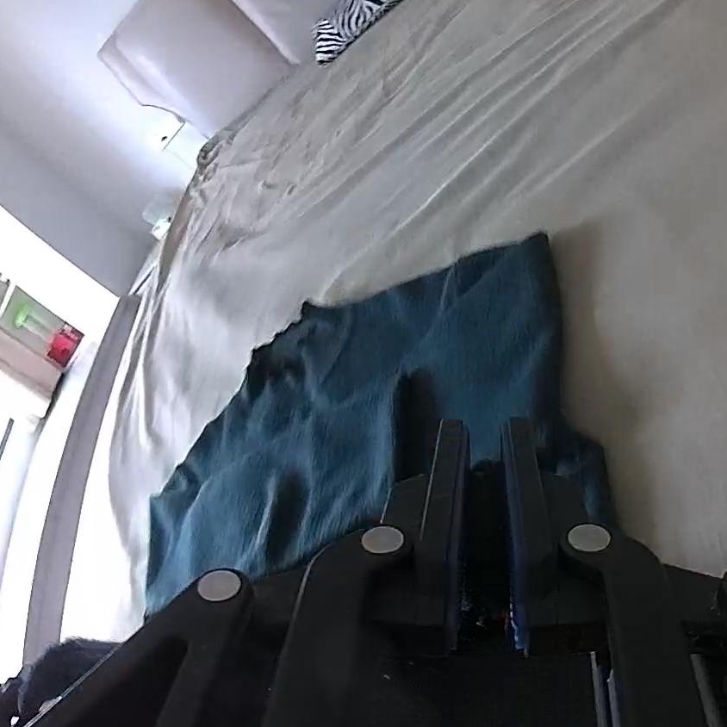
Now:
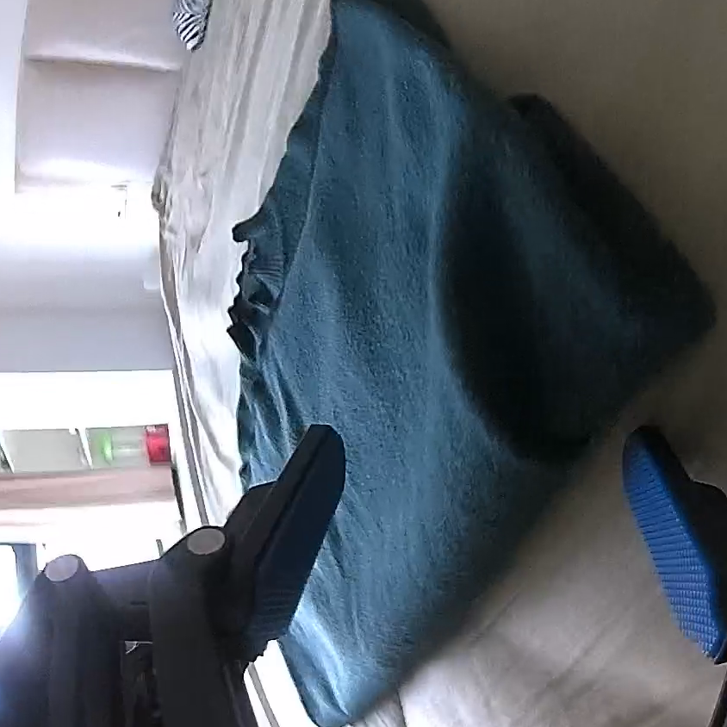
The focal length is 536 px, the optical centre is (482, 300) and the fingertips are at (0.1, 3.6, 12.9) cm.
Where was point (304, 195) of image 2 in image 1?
[386, 341]
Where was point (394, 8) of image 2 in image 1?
[545, 284]
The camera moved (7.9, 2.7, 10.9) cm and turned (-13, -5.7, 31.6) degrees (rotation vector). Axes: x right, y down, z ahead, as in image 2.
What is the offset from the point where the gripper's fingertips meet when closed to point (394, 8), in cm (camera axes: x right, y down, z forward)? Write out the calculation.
Same point in image 1: (545, 284)
Lens distortion: significant, but it mostly cancels in the depth
Corrected for the turn = (545, 284) rotated by (13, 5.7, -31.6) degrees = (548, 116)
Disparity in x = 548 - 394 = 154 px
Pixels from centre = 548 - 482 = 66 px
Depth = (focal length * move right - pixels from centre * move ahead) / disparity = (536 * 7.9 - 66 * 10.9) / 154 = (4234.4 - 719.4) / 154 = 3515 / 154 = 22.8 cm
Right of the camera: about -4.3 cm
Down from the camera: about -14.1 cm
From the fingertips = (right, down, depth) - fingertips = (-4.3, -14.1, 22.8) - (0.1, 3.6, 12.9) = (-4.4, -17.7, 9.9) cm
Between the fingers? no
